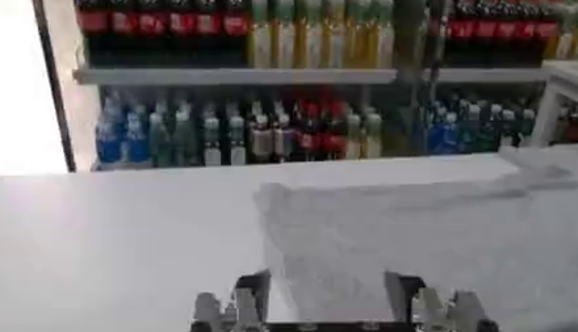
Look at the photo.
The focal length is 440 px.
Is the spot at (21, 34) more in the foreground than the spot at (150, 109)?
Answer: no
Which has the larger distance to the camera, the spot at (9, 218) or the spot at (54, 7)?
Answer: The spot at (54, 7) is deeper.
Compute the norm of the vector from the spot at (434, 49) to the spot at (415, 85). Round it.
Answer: Estimated: 0.1 m.
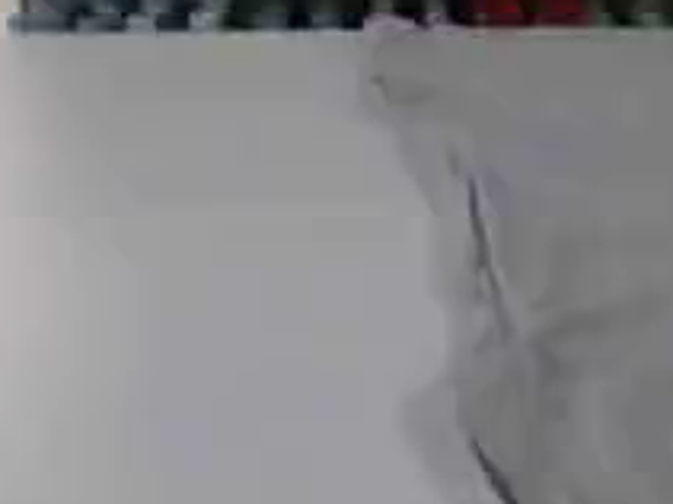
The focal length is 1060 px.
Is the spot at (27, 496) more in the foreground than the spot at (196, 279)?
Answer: yes
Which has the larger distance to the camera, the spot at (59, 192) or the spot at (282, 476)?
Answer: The spot at (59, 192) is deeper.
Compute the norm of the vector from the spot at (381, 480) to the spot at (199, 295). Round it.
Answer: Estimated: 0.1 m.
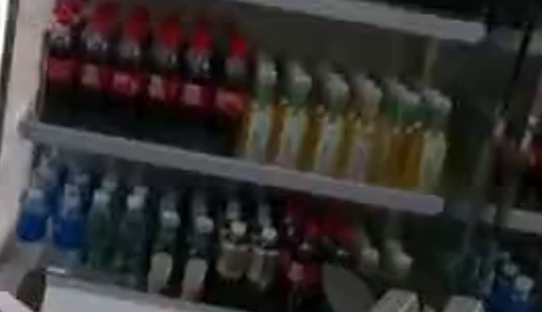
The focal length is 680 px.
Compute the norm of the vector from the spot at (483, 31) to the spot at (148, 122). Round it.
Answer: Estimated: 0.7 m.
